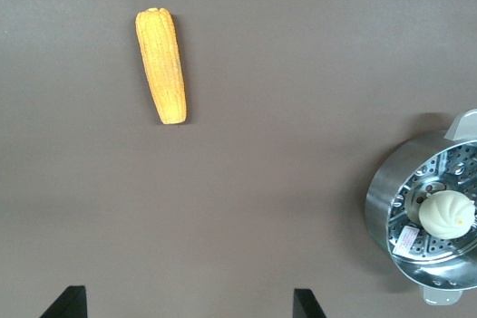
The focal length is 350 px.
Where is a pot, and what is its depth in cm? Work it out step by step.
Position in the image: (461, 159)
Opposite edges: (434, 132), (434, 303)
Apparent span = 303 - 132 = 171 px
True span ≈ 27.4 cm
Depth = focal length * true span / apparent span = 350 * 27.4 / 171 = 56.1 cm
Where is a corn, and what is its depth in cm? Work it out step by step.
Position in the image: (154, 24)
Opposite edges: (150, 8), (176, 123)
Apparent span = sqrt((176 - 150)^2 + (123 - 8)^2) = 118 px
True span ≈ 15.4 cm
Depth = focal length * true span / apparent span = 350 * 15.4 / 118 = 45.7 cm
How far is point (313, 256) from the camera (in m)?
0.608
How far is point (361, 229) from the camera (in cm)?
59.4
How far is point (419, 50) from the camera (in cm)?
51.1
